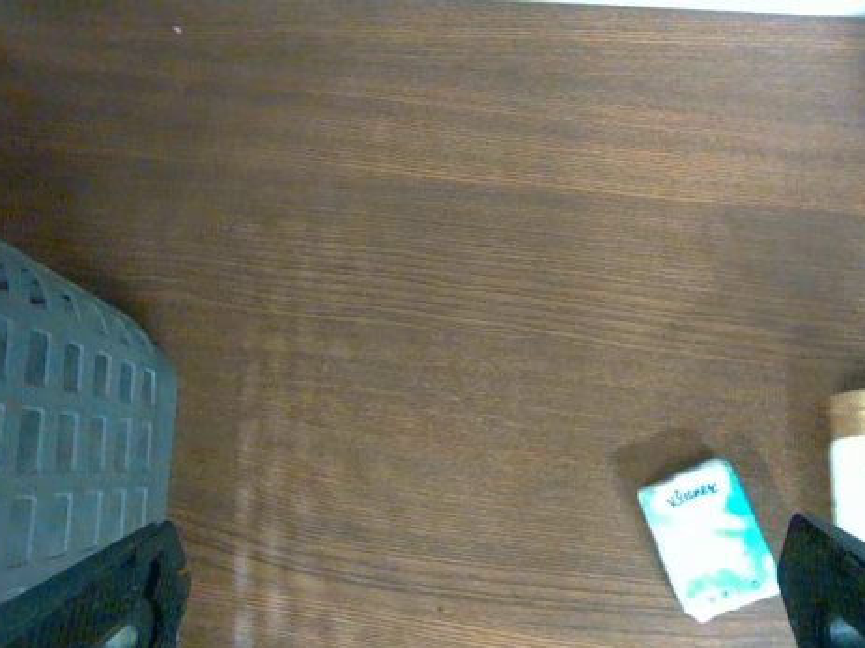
Prompt: Along the approach axis, how far is the grey slotted basket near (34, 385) ahead of the jaws? No need to be exact.
Response: about 15 cm

Prompt: How far is the grey slotted basket laterally from where the fingertips are? No need to be exact.
Response: left: 20 cm

